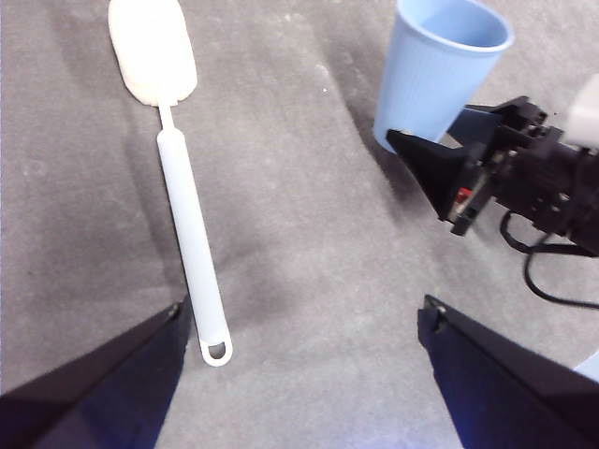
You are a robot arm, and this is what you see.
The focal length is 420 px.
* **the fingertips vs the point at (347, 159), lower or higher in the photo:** lower
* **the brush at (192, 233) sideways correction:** left by 7.7 cm
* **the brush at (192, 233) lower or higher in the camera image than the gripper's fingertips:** higher
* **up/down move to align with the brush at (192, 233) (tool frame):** down by 3.4 cm
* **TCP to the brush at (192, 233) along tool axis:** 15.2 cm
